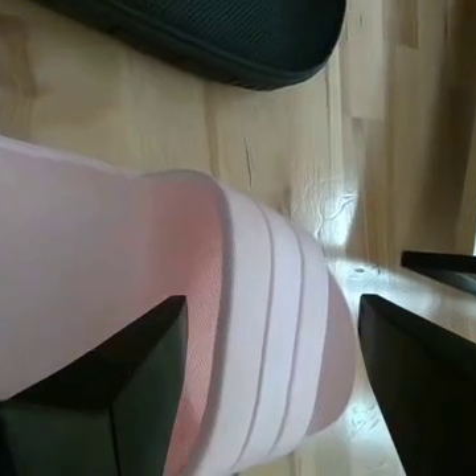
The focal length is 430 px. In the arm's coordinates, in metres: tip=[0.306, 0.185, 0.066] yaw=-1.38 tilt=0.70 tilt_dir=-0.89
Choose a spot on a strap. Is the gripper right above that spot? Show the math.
Strap: at (263, 304)
Spot straight below the gripper: (235, 301)
Gap right in the image: about 0.013 m
Gap up in the image: about -0.003 m
Image right, in the arm's axes = (cos(yaw), sin(yaw)) = (cos(-1.38), sin(-1.38)) = (0.190, -0.982)
Image up, in the arm's axes = (-sin(yaw), cos(yaw)) = (0.982, 0.190)
Move = gap right * image right + gap up * image up = 0.013 * (0.190, -0.982) + (-0.003) * (0.982, 0.190) = (0.000, -0.013) m
Target = tip + move = (0.306, 0.185) + (0.000, -0.013) = (0.306, 0.172) m
Length of the move = sqrt(0.000^2 + (-0.013)^2) = 0.013 m
Lined up (within 0.02 m)? 0.013 < 0.02, so yes
